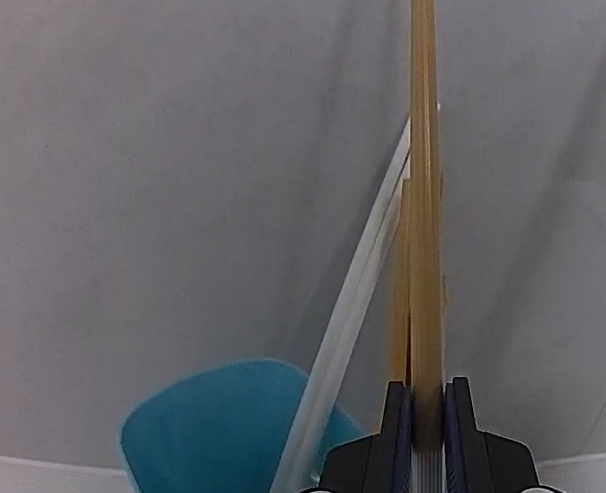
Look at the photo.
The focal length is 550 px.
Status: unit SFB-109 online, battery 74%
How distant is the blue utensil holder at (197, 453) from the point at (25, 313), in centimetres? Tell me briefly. About 11.0 centimetres.
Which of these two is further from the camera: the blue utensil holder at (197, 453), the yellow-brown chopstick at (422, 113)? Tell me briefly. My answer is the blue utensil holder.
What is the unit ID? SFB-109
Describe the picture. A black two-fingered gripper grasps a long yellow-brown stick, with a white stick leaning out of a blue container beside it and a plain grey surface behind.
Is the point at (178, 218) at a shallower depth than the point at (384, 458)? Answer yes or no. No.
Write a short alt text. A black gripper holds a tan stick near a blue container against a grey background.
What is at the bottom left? A blue plastic container
